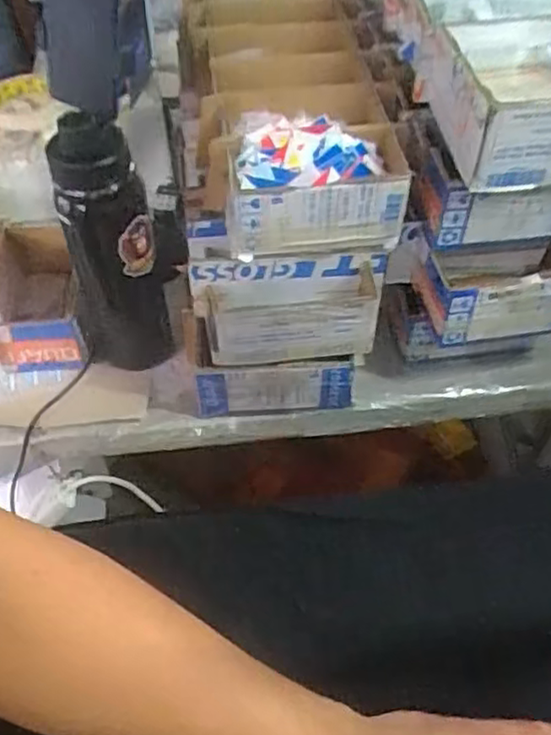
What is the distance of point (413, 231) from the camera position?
66.3 cm

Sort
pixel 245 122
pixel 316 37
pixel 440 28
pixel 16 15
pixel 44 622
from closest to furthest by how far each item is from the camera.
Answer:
pixel 44 622 → pixel 440 28 → pixel 245 122 → pixel 316 37 → pixel 16 15

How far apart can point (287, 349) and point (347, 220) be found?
0.129 metres

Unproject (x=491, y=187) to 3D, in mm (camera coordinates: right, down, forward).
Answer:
(181, -150, 562)

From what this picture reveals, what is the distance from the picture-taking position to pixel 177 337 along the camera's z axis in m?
0.911

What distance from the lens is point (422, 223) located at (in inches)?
25.93

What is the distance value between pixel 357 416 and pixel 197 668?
420 mm

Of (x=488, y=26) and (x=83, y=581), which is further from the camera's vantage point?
(x=488, y=26)

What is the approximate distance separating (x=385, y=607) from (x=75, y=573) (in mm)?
221

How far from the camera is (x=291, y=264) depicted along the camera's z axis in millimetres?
631

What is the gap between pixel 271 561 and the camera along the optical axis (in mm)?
459

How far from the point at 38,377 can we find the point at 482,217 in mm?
495

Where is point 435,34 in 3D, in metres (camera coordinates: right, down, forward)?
(0.138, -0.284, 0.582)

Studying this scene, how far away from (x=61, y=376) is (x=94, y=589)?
458mm

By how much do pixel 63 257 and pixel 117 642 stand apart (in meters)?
0.606

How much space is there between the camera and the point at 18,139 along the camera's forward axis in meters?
0.841

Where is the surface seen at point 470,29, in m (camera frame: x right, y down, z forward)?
(0.168, -0.290, 0.584)

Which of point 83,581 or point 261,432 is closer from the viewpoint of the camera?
point 83,581

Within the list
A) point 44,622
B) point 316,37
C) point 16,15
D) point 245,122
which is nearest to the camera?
point 44,622

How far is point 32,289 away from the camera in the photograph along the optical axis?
0.837m

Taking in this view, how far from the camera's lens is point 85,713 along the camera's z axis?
0.321 meters

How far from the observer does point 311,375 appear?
2.171 feet

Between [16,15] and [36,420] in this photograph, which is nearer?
[36,420]
